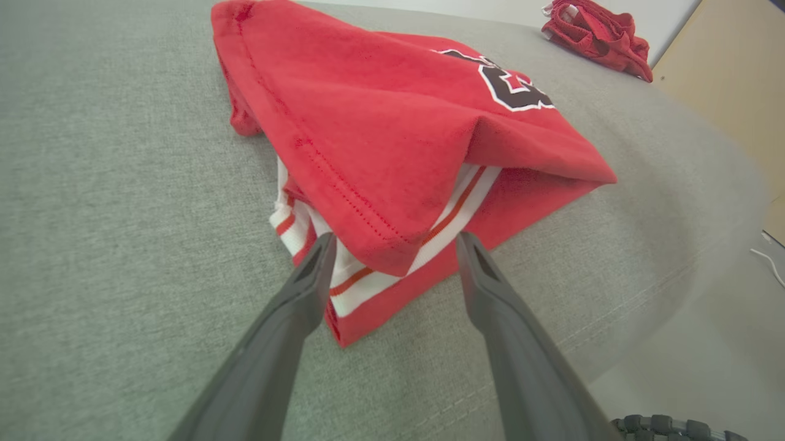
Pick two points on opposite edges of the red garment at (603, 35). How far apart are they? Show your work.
Real span ~ 15.0 cm
Edge pixels: (550, 16), (648, 51)
Span in the image = sqrt((648 - 550)**2 + (51 - 16)**2) = 104 px
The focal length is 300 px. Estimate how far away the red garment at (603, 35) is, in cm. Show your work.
Depth = focal length * real span / span in the image = 300 * 15.0 / 104 = 43.3 cm
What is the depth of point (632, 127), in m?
0.294
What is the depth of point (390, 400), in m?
0.112
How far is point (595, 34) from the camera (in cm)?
39.0
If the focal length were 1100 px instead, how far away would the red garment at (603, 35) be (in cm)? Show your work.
Depth = focal length * real span / span in the image = 1100 * 15.0 / 104 = 158.7 cm
